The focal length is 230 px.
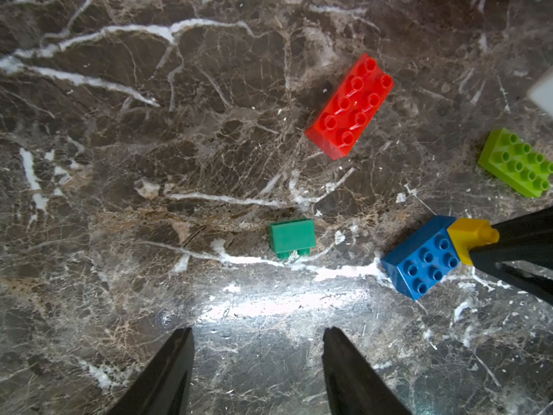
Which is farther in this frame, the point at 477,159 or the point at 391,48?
the point at 477,159

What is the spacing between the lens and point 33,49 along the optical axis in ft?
0.449

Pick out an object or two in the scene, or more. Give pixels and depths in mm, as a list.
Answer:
- table [72, 179]: 145 mm
- dark green brick [290, 235]: 168 mm

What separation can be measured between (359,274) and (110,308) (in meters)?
0.192

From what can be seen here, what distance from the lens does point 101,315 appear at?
153mm

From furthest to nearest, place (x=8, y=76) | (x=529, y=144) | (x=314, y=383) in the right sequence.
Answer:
(x=529, y=144), (x=314, y=383), (x=8, y=76)

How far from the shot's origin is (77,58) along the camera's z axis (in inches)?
5.63

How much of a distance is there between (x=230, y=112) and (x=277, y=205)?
0.074 metres

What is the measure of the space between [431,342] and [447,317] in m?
0.026

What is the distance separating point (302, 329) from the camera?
190 millimetres

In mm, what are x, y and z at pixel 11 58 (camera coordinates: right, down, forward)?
(-169, -89, 134)

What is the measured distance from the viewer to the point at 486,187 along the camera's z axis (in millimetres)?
228

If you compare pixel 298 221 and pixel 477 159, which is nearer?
pixel 298 221

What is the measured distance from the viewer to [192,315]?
0.168 m

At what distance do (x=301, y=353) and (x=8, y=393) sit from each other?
207mm

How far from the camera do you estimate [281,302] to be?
0.607ft

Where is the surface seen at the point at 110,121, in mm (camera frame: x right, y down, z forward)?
(-114, -55, 149)

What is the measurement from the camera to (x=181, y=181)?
0.162m
